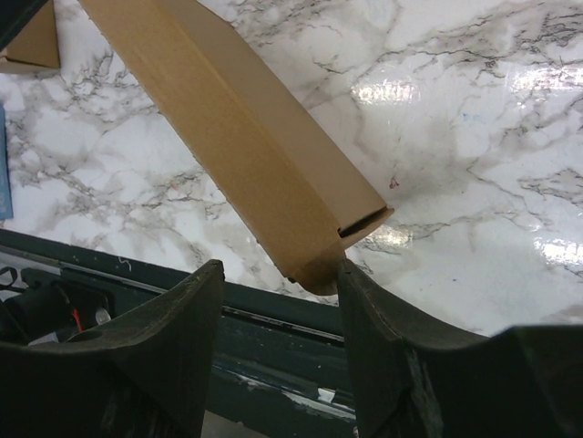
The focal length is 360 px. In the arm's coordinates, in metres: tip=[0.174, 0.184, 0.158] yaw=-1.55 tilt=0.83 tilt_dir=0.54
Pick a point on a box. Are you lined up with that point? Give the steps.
Box: at (306, 204)
Where the gripper would land if it went straight down: (279, 268)
Error right in the picture ~ 0.010 m
Error up in the picture ~ 0.026 m
Picture right, in the arm's axes = (cos(yaw), sin(yaw)) = (cos(-1.55), sin(-1.55)) = (0.021, -1.000)
Picture up, in the arm's axes = (-sin(yaw), cos(yaw)) = (1.000, 0.021)
Move = error right * picture right + error up * picture up = 0.010 * (0.021, -1.000) + 0.026 * (1.000, 0.021) = (0.026, -0.009) m
Target = tip + move = (0.174, 0.184) + (0.026, -0.009) = (0.200, 0.175) m
Distance to move = sqrt(0.026**2 + (-0.009)**2) = 0.028 m
Lined up (within 0.02 m)? 0.028 >= 0.02, so no
